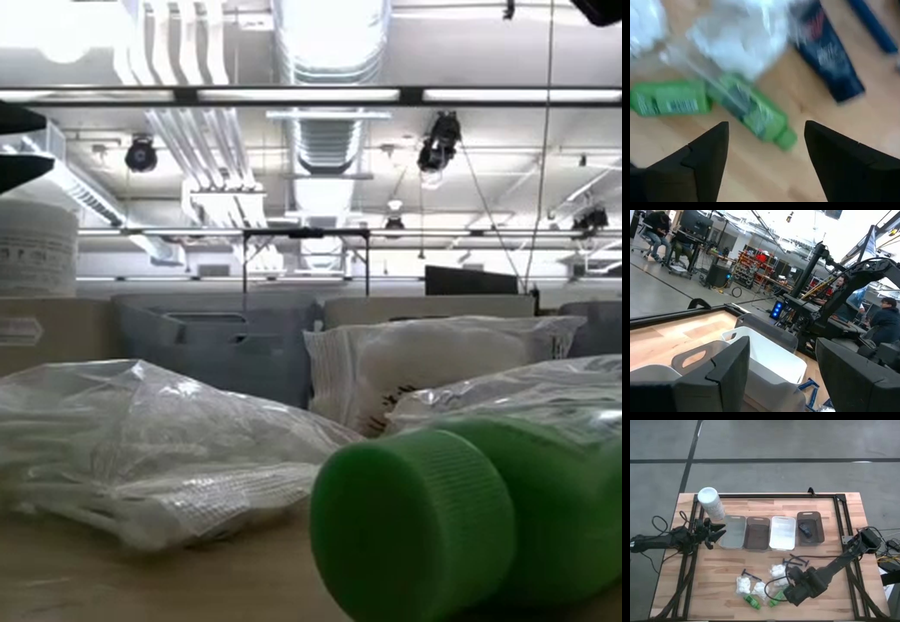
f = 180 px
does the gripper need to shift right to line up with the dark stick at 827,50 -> yes
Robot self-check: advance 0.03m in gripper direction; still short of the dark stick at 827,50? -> yes
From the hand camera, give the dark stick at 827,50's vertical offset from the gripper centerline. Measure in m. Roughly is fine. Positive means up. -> +0.04
